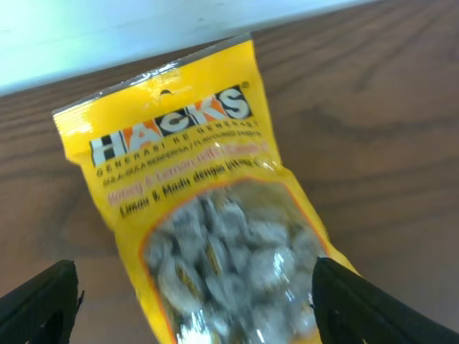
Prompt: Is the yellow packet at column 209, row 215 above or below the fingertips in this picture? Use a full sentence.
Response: The yellow packet at column 209, row 215 appears above the fingertips in the picture.

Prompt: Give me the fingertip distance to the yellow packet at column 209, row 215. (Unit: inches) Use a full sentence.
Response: From the fingertips, the distance to the yellow packet at column 209, row 215 comes to 2.0 inches.

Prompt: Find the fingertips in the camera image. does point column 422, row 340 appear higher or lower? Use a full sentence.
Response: Point column 422, row 340 is lower in the camera image.

